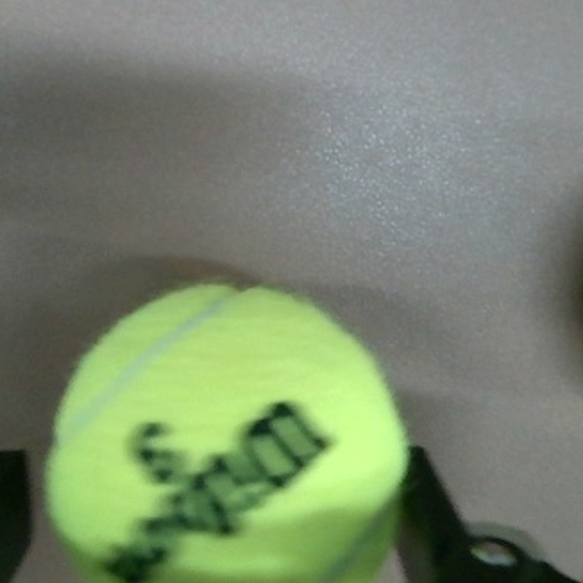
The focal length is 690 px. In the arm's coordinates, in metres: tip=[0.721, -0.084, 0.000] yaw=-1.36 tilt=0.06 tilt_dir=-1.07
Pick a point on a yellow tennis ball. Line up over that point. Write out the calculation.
Yellow tennis ball: pixel (226, 465)
Spot straight below the gripper: (211, 471)
Offset right in the picture ≈ 0.003 m
Offset up in the picture ≈ 0.024 m
Picture right, in the arm's axes = (cos(yaw), sin(yaw)) = (cos(-1.36), sin(-1.36)) = (0.209, -0.978)
Picture up, in the arm's axes = (-sin(yaw), cos(yaw)) = (0.978, 0.209)
Move = offset right * picture right + offset up * picture up = 0.003 * (0.209, -0.978) + 0.024 * (0.978, 0.209) = (0.024, 0.002) m
Target = tip + move = (0.721, -0.084) + (0.024, 0.002) = (0.745, -0.082) m
Length of the move = sqrt(0.024^2 + 0.002^2) = 0.024 m
Lined up before moving (within 0.02 m)? 0.024 >= 0.02, so no
